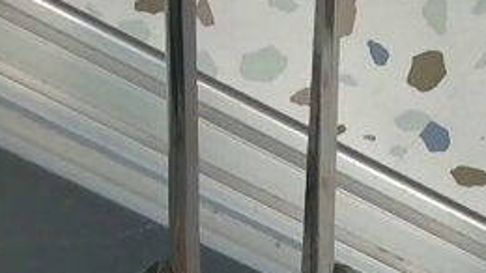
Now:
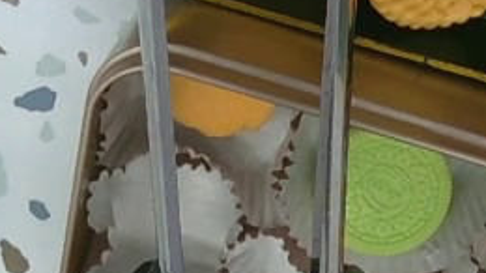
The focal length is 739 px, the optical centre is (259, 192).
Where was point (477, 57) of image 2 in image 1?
out of view
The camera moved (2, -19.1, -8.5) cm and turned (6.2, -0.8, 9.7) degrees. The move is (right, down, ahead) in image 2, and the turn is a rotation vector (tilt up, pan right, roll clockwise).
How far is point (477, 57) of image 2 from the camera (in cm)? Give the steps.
Match in image 1: out of view, so can't triangulate
Estimated depth ≈ 20.8 cm
